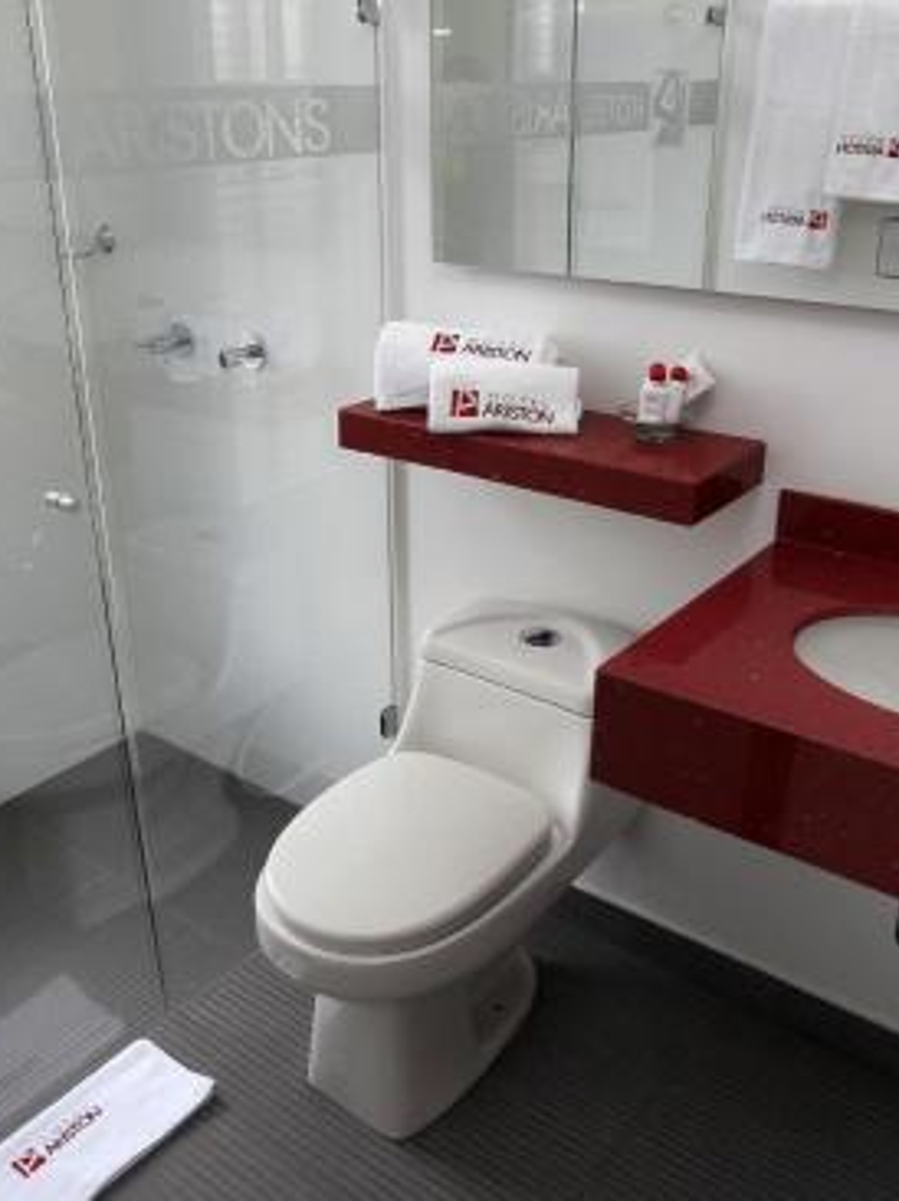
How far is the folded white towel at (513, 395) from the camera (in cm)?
181.2
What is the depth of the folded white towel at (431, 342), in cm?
189.8
